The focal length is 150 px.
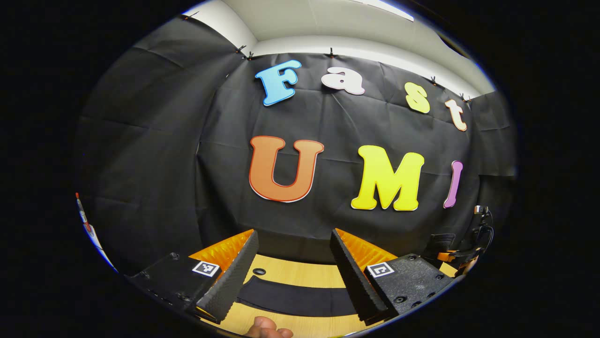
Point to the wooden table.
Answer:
[300,270]

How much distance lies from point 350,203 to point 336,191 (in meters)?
0.05

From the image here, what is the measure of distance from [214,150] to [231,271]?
41.7cm

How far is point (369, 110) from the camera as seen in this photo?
0.36 metres

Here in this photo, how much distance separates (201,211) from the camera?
421mm

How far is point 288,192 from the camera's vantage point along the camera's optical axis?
1.257 ft

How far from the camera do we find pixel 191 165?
1.281 feet

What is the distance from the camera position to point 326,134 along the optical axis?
0.38 m

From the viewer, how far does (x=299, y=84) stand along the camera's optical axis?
1.326ft

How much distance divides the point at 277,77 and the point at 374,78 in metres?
0.34

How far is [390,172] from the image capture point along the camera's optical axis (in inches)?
13.48

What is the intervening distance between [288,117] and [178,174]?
38.9cm

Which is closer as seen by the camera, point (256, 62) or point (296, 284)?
point (296, 284)

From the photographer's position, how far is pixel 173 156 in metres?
0.33

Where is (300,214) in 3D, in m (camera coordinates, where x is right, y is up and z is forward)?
(0.006, -0.129, 0.381)

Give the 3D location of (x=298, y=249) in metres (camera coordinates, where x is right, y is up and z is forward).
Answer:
(0.001, -0.267, 0.393)
